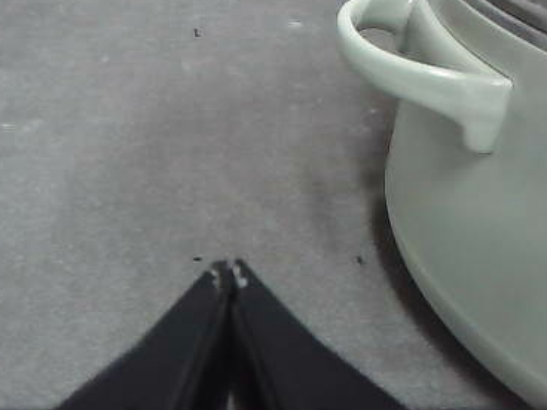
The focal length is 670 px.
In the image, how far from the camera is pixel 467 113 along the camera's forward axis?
19.8cm

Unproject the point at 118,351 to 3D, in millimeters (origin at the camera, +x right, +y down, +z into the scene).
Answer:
(-61, 57, 266)

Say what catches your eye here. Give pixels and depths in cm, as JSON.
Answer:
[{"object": "steamer", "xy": [544, 222], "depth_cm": 19.9}]

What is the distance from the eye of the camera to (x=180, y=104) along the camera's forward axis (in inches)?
16.30

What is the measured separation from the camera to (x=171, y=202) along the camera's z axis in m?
0.34

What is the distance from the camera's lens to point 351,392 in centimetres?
8.5

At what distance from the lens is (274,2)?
1.790 feet

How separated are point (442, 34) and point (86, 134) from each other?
0.23 meters

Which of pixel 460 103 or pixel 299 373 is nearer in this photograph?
pixel 299 373

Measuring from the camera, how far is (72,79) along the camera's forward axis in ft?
1.43

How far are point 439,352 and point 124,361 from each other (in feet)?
0.67

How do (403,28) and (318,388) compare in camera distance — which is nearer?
(318,388)

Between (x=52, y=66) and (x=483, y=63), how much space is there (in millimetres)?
332

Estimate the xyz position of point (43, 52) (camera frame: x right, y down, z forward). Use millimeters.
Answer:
(-164, -108, 466)

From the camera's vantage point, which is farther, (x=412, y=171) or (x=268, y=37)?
(x=268, y=37)

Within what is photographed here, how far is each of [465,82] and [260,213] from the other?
0.518 feet

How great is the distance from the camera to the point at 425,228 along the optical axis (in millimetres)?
252

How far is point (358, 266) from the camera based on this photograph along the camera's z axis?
308 mm
